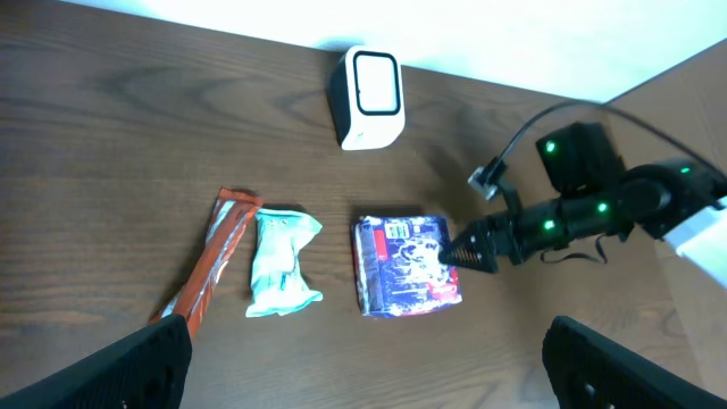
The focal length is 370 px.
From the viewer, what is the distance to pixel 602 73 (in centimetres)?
80.6

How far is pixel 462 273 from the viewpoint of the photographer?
57.5 centimetres

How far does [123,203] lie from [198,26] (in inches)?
10.00

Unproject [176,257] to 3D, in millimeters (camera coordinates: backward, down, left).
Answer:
(-390, 55, 202)

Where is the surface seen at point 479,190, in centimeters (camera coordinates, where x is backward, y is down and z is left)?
(-47.3, -1.9, -14.5)

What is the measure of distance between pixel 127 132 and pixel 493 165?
429 mm

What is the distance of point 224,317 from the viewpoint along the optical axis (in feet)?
1.297

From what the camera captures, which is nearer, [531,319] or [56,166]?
[56,166]

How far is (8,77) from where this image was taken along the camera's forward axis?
36.4 centimetres

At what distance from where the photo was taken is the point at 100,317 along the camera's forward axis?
344 mm

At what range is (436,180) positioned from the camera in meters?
0.605

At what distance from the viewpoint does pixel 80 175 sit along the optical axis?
36.9 cm

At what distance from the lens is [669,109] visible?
0.849m

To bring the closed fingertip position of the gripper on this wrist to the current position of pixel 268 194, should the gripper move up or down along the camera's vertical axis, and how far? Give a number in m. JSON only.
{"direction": "up", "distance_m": 0.047}

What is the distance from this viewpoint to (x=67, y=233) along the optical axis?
0.350 metres

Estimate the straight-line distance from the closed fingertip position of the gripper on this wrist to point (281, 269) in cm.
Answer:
32.1

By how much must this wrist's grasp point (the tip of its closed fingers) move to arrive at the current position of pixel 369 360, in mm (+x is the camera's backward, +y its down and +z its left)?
(-365, 161, -5)

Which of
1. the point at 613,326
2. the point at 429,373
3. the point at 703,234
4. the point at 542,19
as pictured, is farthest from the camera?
the point at 613,326

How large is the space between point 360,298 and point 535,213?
0.777ft

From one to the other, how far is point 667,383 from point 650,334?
0.951 metres

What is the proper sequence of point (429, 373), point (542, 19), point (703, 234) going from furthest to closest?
point (542, 19) > point (429, 373) > point (703, 234)

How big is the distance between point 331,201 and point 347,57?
18.8 cm

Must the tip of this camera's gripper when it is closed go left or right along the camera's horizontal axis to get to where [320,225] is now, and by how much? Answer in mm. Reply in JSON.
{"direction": "left", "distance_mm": 53}

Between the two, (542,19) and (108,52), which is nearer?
(108,52)

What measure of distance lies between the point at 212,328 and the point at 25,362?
14.9cm

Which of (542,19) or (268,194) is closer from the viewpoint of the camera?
(268,194)

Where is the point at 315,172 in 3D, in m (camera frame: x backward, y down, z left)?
(-0.500, -0.045, 0.069)
